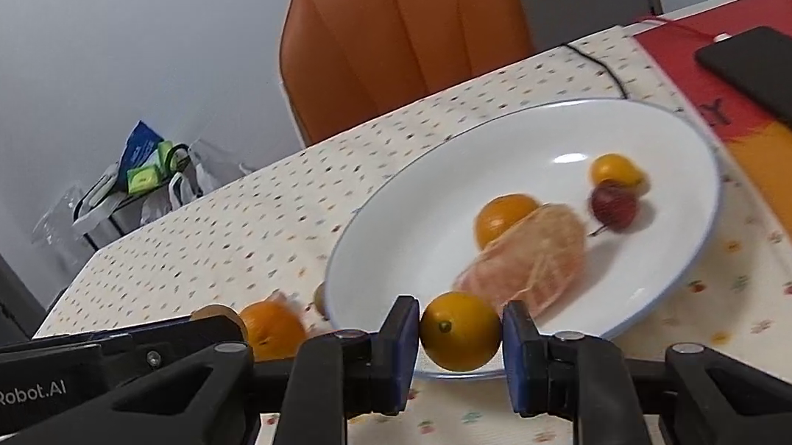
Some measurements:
### Pretend the robot grabs the plate @ 410,240 and brings it to the small dark fruit @ 614,203. Does the gripper carry it left or right in the frame?
Right.

### Which direction, right or left, would a robot push the plate @ 410,240 to get it to the peeled segment?
Right.

### Considering the location of the peeled segment @ 532,263, what displacement along the camera's left/right, up/down and forward/back would the small orange @ 500,213 need to reach it?
1.3 centimeters right, 2.1 centimeters down, 2.7 centimeters back.

### Would a finger opening of 1.1 centimeters be too small for the small dark fruit @ 614,203? Yes or no?
Yes.

